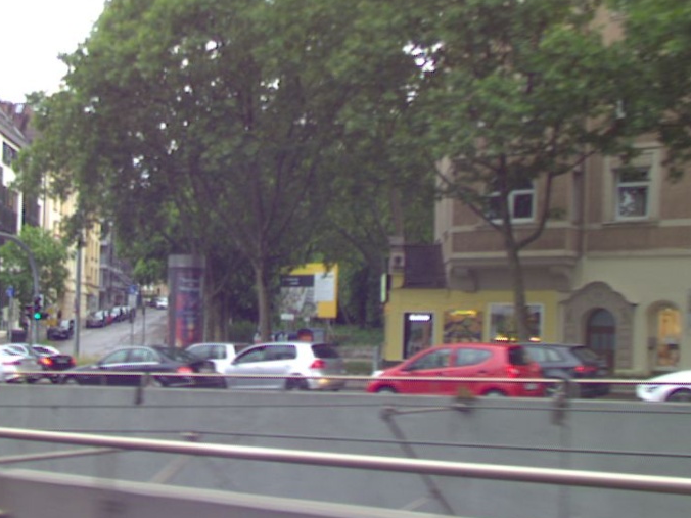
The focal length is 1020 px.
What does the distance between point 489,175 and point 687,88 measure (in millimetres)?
8064

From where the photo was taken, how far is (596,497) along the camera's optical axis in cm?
1246

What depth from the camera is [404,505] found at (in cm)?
1353

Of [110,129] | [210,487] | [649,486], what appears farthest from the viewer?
[110,129]

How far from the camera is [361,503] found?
13.8 m

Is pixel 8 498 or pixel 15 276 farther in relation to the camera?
pixel 15 276

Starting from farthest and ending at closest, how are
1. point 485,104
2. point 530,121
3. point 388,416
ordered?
point 530,121, point 485,104, point 388,416

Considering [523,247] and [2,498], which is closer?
[2,498]

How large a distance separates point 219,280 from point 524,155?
2776 centimetres

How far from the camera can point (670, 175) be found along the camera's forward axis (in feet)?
115

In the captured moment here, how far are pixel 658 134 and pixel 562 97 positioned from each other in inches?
204

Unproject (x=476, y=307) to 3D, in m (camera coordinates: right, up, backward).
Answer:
(4.54, -1.71, -38.11)

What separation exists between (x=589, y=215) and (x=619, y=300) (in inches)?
117

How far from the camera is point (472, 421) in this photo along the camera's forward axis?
1323 centimetres

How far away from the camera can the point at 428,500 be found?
1339 cm

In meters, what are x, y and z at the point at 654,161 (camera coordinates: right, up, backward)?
(9.61, 2.94, -35.32)

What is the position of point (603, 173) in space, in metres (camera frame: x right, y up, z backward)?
(8.25, 2.69, -36.10)

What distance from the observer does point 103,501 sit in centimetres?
1591

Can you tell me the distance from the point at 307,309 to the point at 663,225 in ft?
122

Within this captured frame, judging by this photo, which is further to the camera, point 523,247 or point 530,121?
point 523,247

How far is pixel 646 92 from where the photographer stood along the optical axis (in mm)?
25065

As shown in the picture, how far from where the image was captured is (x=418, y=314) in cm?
3927

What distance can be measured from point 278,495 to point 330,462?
986mm
